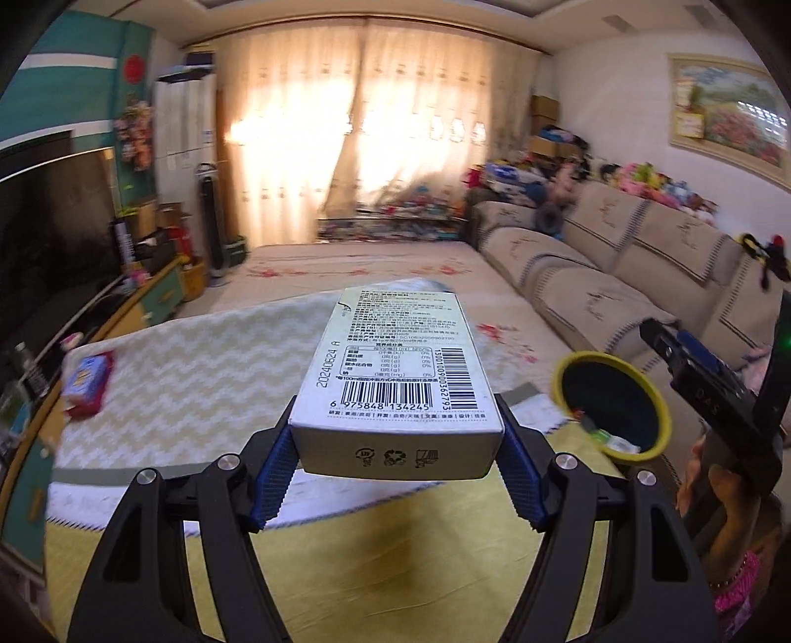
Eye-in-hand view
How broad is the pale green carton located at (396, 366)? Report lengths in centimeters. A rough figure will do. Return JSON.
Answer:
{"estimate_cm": 7}
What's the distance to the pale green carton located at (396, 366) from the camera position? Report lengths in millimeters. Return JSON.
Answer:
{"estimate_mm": 118}
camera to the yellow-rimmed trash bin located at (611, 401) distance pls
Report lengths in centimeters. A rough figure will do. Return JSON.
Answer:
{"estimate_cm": 45}
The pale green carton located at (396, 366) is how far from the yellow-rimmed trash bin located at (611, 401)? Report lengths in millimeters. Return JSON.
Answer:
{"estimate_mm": 539}
